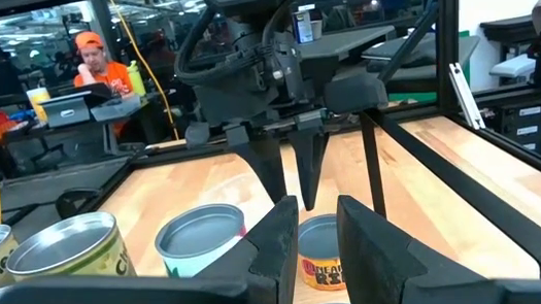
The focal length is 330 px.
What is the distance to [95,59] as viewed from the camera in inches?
105.16

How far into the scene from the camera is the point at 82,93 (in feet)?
6.33

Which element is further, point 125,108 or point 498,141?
point 125,108

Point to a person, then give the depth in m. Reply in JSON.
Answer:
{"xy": [96, 64], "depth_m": 2.678}

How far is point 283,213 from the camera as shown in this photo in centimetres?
9.0

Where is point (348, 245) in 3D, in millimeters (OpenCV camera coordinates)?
(21, 25, 88)

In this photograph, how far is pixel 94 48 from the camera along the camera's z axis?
2.67 metres

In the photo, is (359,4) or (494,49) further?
(494,49)

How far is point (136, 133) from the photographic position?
2480mm

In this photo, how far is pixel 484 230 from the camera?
1.195 feet

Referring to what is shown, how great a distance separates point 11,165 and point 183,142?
12.260 feet

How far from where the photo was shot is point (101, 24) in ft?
10.59

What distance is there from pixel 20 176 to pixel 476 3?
492.4cm

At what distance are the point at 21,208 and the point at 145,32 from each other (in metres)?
1.96

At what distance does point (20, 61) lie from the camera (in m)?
3.38

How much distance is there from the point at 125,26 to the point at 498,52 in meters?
3.56

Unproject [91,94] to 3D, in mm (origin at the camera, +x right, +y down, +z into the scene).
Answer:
(-1036, -334, 1963)

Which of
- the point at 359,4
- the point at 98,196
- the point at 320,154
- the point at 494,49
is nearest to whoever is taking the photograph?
the point at 320,154
